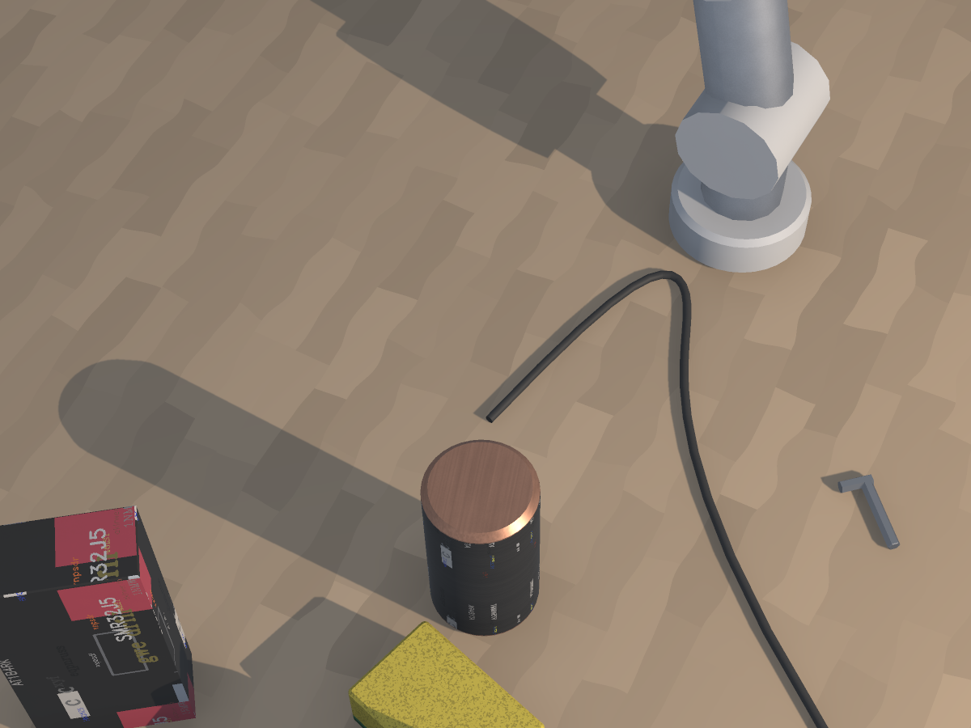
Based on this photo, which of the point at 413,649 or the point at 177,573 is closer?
the point at 413,649

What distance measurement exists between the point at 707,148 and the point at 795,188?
10.3 cm

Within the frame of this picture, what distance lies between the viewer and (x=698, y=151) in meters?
1.101

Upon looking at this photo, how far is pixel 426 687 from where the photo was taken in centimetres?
96.1

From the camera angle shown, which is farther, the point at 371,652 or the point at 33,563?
the point at 371,652

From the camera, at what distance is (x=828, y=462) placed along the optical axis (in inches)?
42.65

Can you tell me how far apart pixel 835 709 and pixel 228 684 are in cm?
35.4

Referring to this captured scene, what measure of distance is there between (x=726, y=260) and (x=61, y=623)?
0.516 m

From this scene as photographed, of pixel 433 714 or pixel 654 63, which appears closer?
pixel 433 714

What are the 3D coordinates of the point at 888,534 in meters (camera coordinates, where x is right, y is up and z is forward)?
(0.247, -0.104, 1.045)

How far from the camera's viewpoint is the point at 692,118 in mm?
1080

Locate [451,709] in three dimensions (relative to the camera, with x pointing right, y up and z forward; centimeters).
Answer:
(-1.9, -19.3, 95.3)

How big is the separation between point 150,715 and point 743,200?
502mm

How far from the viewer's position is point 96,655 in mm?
909

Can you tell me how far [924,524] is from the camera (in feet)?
3.465

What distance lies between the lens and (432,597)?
1020 millimetres

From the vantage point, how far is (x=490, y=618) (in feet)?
3.267

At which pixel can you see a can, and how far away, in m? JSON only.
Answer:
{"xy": [482, 536], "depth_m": 0.921}
